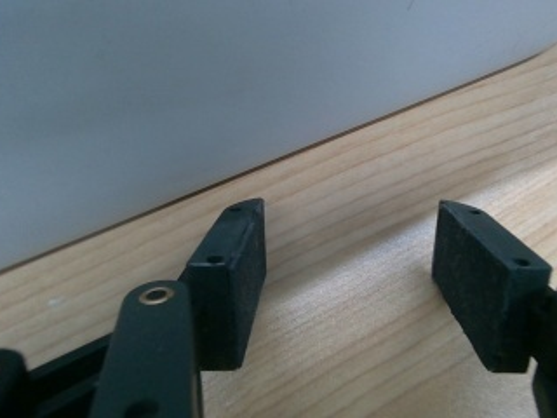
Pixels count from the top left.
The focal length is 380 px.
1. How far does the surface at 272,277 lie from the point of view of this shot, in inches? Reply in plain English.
From where the picture was taken, the surface at 272,277 is about 4.3in away.
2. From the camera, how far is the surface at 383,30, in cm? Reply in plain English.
From the lens, the surface at 383,30 is about 9.5cm away.
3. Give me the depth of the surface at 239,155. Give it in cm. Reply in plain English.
The depth of the surface at 239,155 is 11.5cm.
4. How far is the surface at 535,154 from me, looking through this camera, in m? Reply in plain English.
The surface at 535,154 is at a depth of 0.124m.
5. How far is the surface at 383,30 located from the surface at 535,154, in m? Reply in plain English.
The 3D distance between the surface at 383,30 and the surface at 535,154 comes to 0.074m.
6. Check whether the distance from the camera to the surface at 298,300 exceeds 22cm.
no
